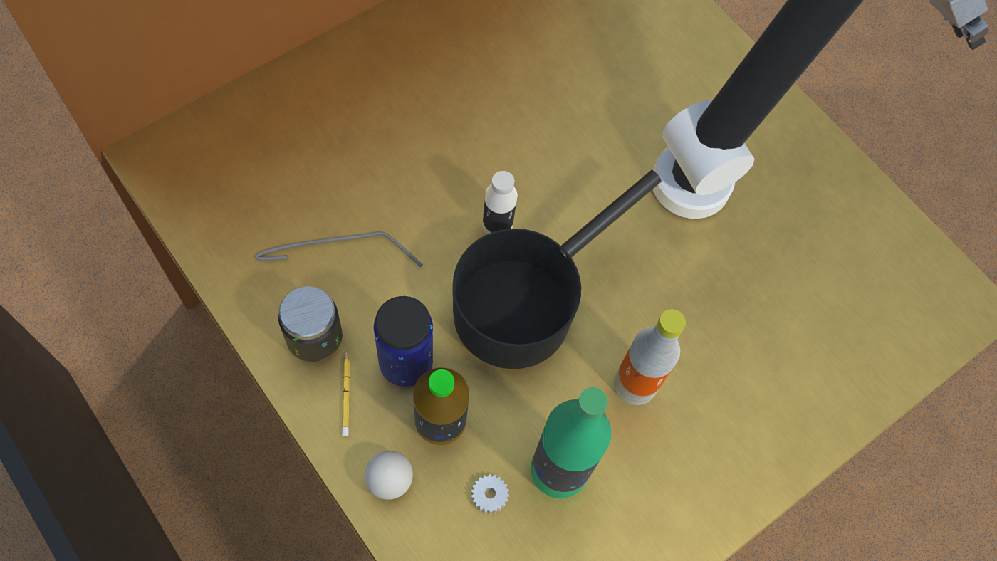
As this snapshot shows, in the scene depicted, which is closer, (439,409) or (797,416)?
(439,409)

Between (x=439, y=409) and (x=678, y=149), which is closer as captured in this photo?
(x=439, y=409)

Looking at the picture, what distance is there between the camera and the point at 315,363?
1.336 m

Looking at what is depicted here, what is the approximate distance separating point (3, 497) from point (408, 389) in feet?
3.181

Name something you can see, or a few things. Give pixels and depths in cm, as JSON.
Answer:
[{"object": "bottle", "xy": [650, 359], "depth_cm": 120.2}]

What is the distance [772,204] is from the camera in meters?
1.482

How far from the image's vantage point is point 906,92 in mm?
2331

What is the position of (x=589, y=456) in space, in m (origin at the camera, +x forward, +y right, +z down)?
(1.105, 0.102, 0.197)

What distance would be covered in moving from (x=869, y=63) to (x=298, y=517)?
167.0 cm

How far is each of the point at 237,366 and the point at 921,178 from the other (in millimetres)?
1555

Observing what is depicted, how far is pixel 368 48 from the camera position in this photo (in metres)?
1.554

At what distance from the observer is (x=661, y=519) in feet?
4.192

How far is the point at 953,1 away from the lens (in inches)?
53.74

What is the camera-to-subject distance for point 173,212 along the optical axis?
1416 mm

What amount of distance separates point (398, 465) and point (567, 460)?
235mm

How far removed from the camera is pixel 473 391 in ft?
4.374

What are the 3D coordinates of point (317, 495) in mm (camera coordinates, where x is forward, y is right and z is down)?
(1860, -342, 406)
